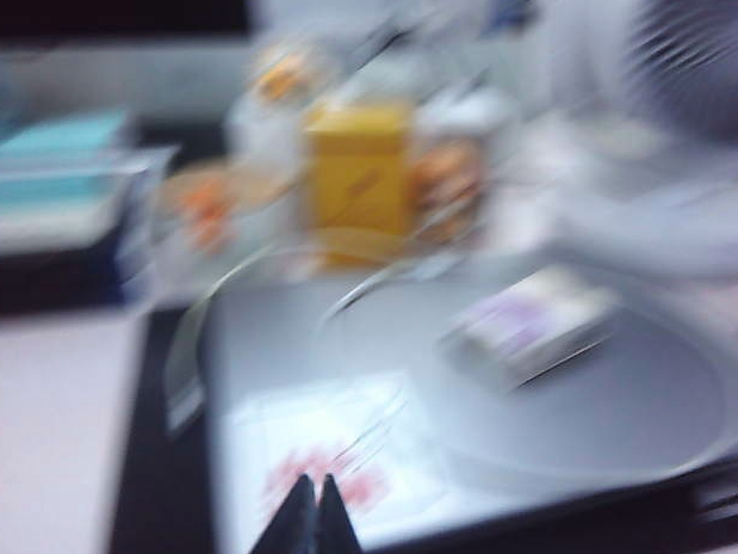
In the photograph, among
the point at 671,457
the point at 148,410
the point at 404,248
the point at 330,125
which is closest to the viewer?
the point at 671,457

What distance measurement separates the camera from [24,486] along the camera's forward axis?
0.909 feet

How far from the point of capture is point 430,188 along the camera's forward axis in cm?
45.5

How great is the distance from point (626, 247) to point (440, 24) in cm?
30.3

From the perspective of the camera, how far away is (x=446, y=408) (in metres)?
0.292

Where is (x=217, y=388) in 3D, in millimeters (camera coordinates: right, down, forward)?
(-85, 63, 308)

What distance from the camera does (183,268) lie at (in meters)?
0.436

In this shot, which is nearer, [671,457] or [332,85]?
[671,457]

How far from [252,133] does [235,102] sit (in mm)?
175

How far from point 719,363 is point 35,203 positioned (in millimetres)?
477

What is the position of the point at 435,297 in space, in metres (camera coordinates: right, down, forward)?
(0.048, 0.015, 0.386)

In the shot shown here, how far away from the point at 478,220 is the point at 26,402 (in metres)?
0.388

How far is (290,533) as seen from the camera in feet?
0.261

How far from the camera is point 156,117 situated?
1.971ft

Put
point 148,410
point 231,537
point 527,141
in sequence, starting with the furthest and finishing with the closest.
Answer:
point 527,141 > point 148,410 > point 231,537

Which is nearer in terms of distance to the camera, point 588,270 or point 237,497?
point 237,497

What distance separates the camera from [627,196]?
1.524 ft

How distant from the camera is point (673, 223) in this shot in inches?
17.15

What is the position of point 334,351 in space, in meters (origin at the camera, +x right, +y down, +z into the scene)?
(-0.021, 0.046, 0.334)

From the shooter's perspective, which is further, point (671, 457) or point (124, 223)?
point (124, 223)

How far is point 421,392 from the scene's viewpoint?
0.995ft

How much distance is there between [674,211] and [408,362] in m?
0.269

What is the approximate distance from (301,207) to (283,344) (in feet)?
0.537
